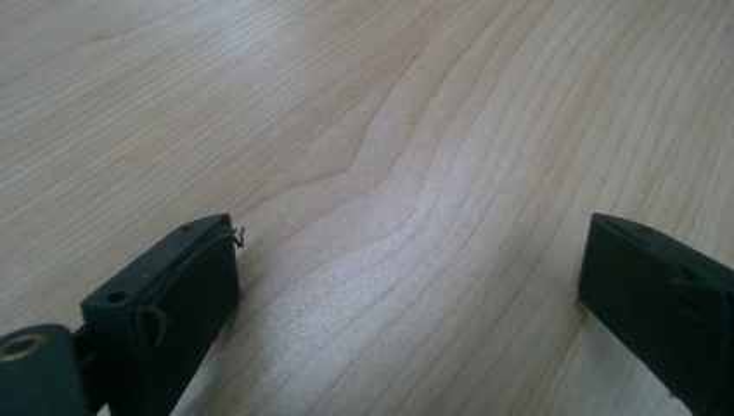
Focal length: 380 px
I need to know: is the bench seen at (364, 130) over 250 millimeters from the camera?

no

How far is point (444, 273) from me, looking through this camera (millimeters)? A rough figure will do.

101

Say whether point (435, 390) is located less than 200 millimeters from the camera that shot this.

yes

